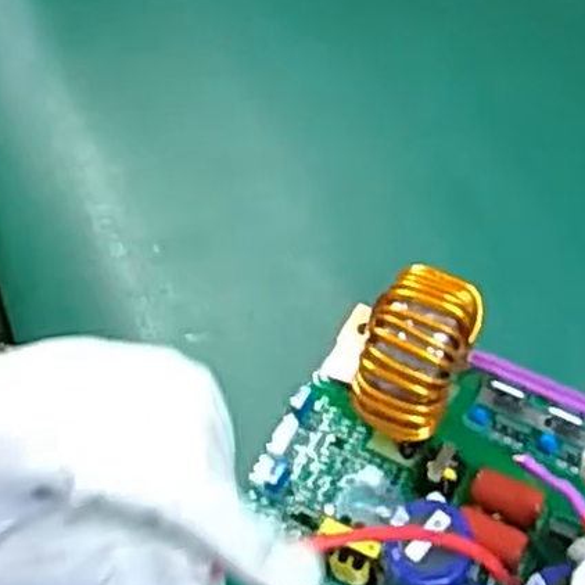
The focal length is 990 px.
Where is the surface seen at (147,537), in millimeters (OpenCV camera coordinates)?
(-40, 69, 304)

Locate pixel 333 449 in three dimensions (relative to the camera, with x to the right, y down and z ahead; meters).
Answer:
(0.018, 0.063, 0.418)

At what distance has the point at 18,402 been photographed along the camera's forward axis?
0.984ft

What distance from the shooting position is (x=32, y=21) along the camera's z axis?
57.9cm

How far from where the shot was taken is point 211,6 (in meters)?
0.59

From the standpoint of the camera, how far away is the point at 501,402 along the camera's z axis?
420 millimetres

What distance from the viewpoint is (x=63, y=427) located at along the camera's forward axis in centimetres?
29.5

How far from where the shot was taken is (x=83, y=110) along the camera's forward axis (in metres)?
0.55

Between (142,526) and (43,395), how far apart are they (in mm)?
47

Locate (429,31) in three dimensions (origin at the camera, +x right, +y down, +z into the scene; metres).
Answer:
(0.080, -0.153, 0.566)

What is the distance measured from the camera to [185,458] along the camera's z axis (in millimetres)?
304

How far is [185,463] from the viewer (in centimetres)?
30.2

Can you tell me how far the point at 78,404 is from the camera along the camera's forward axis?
303 millimetres
